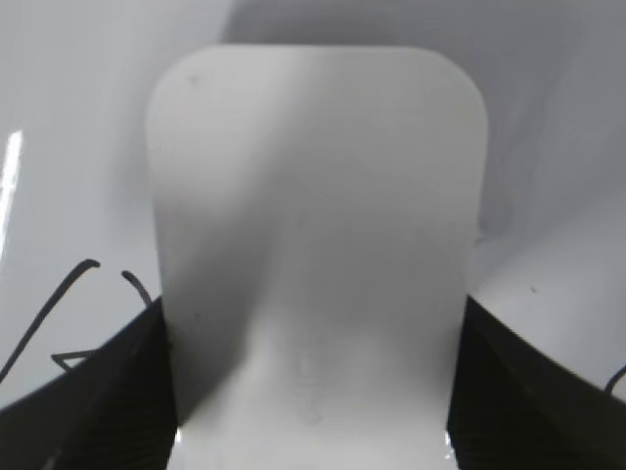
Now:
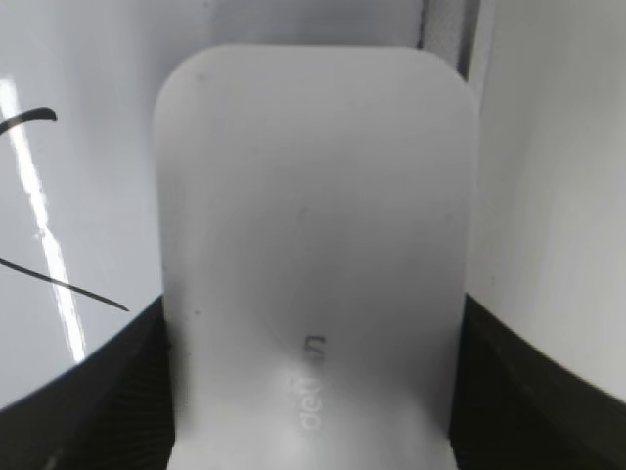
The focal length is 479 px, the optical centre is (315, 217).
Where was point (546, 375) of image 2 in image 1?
on the gripper
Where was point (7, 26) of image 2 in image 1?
out of view
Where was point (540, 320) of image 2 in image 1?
out of view
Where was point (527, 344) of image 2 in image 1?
on the gripper
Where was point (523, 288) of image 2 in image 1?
out of view
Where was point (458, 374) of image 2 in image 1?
on the gripper
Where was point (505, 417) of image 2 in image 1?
on the gripper
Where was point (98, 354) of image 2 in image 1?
on the gripper
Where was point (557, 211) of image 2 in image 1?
out of view
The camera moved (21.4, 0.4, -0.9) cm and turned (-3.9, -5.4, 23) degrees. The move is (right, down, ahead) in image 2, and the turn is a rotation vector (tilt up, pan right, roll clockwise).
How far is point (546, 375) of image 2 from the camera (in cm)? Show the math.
In image 1: it moves with the camera, so can't triangulate
Depth by eye ≈ 8.0 cm
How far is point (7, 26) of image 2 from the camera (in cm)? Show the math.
In image 1: out of view, so can't triangulate
Depth by eye ≈ 14.1 cm
